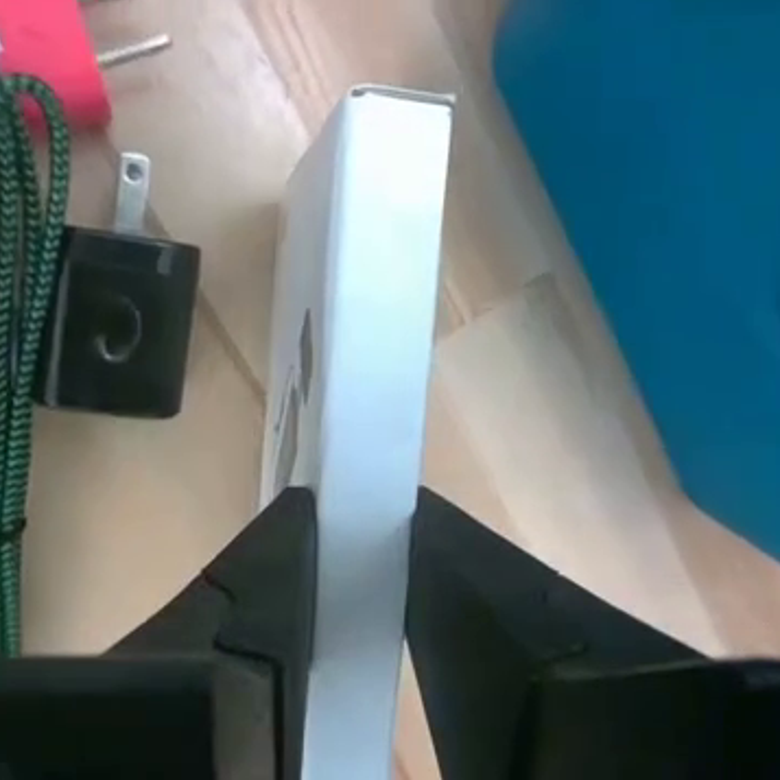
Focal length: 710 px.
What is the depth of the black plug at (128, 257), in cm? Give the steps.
Real span ≈ 5.5 cm
Edges: (107, 415), (142, 157)
Span in the image = √((142 − 107)² + (415 − 157)²) = 260 px
Depth = focal length × real span ÷ span in the image = 710 × 5.5 ÷ 260 = 15.0 cm
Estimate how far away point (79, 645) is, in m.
0.19
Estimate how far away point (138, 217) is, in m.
0.15
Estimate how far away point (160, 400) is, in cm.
15.2
